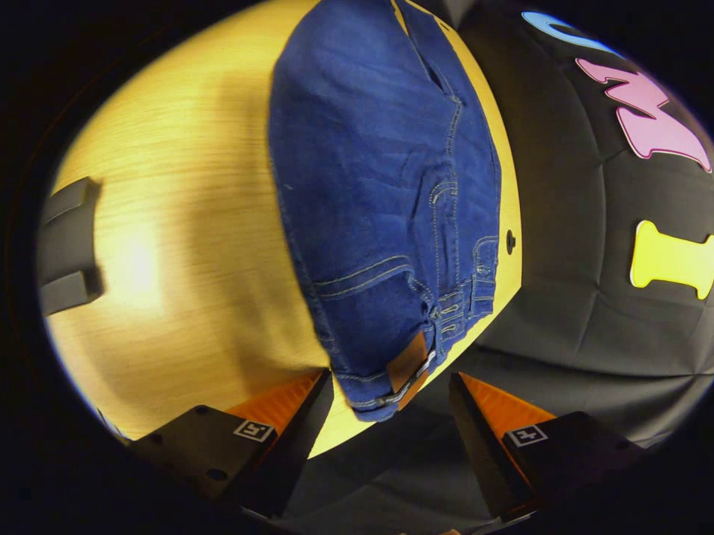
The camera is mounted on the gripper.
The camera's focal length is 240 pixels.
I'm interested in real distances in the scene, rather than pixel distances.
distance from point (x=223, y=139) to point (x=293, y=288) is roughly 92 mm
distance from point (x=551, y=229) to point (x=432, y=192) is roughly 449 mm
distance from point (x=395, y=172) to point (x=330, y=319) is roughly 110 mm
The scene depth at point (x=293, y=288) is 119 mm.
